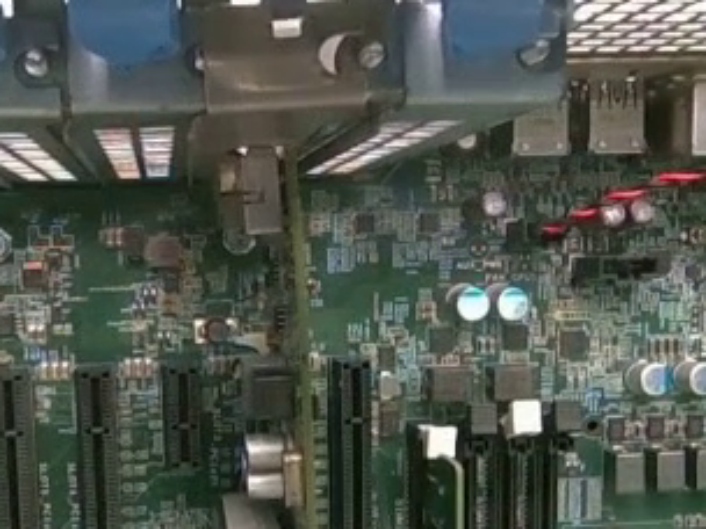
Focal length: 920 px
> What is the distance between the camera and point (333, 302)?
It's roughly 22.6 cm from the lens.
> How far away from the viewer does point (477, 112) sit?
12.7 cm or so.
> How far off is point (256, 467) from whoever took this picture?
It's roughly 16.5 cm from the lens.
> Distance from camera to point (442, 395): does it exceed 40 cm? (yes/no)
No
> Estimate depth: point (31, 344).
The camera is 21.2 cm from point (31, 344).
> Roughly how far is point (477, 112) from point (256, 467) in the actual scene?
Around 7.7 cm, point to point.
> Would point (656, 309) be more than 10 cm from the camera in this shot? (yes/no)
Yes
